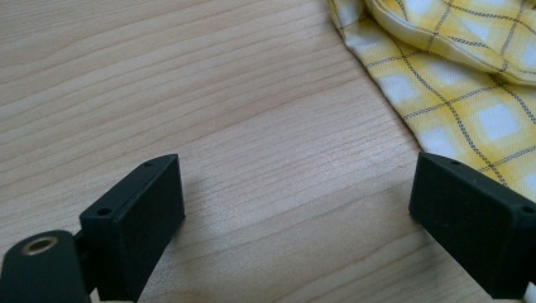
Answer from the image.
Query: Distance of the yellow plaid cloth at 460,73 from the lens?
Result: approximately 0.12 metres
